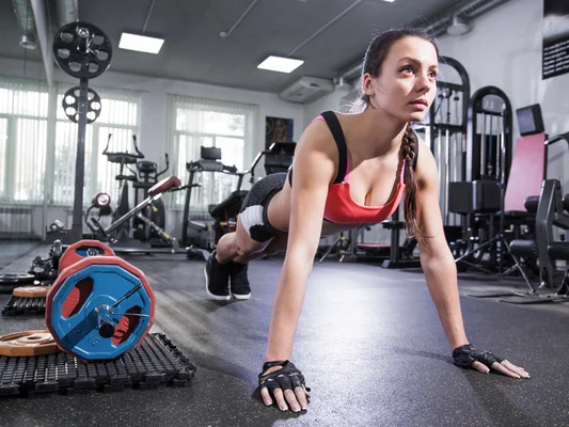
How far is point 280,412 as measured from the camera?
969 mm

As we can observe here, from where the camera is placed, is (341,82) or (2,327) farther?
(341,82)

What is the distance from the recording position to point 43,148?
7572 millimetres

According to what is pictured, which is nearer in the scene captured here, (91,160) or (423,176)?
(423,176)

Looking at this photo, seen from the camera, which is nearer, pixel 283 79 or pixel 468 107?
pixel 468 107

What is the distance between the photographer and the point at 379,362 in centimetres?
139

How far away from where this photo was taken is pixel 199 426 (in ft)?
2.88

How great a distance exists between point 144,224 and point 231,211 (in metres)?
1.65

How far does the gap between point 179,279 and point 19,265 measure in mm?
1478

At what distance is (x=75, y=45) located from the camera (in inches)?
130

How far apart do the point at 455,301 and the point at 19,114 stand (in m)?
7.42

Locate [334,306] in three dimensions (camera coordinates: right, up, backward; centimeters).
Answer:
(25, -47, -239)

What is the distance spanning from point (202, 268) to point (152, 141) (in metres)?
4.94

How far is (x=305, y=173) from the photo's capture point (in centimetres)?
116

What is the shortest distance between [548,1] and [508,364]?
4806mm

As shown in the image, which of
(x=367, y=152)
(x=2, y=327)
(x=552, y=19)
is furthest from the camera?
(x=552, y=19)

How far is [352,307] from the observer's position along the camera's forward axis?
2.37 m

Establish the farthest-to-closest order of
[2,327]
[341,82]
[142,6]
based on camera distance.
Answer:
[341,82] → [142,6] → [2,327]

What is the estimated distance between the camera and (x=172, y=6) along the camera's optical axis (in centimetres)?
580

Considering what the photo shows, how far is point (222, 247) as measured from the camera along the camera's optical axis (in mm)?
2154

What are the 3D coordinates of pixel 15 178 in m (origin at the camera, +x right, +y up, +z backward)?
(-4.14, 0.53, -7.26)

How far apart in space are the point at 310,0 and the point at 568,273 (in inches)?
160

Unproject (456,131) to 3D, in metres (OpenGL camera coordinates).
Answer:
(1.86, 0.88, -5.18)
